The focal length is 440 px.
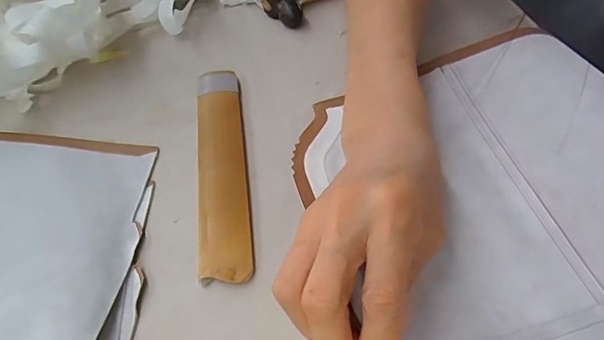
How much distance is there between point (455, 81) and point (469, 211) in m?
0.106

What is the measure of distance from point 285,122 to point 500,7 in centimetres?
23.1

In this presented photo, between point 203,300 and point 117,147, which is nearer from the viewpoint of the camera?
point 203,300

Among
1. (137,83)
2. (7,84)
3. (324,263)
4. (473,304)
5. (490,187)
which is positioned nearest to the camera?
(324,263)

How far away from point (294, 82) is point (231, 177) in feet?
0.345

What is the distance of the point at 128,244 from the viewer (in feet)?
0.837

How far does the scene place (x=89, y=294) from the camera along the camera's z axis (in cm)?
22.8

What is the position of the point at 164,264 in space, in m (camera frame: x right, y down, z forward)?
(-0.078, 0.054, 0.250)

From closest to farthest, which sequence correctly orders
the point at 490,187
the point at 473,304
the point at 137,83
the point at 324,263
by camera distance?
the point at 324,263, the point at 473,304, the point at 490,187, the point at 137,83

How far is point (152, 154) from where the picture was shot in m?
0.301

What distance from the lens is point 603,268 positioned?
232 mm

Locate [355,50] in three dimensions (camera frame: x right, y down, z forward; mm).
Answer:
(35, -78, 287)

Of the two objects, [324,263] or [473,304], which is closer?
[324,263]

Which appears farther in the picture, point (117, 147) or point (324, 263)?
point (117, 147)

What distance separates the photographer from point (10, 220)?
259 mm

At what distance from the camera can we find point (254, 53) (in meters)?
0.372

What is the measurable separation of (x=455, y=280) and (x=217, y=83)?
8.56 inches

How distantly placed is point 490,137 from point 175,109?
229 millimetres

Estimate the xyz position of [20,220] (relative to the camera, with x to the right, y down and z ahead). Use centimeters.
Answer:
(-16.7, 3.0, 25.9)

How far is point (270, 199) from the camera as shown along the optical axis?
10.88 inches

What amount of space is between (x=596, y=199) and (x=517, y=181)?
0.043 metres

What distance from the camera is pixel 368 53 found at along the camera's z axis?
0.278 metres

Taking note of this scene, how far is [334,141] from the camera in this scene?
301 mm
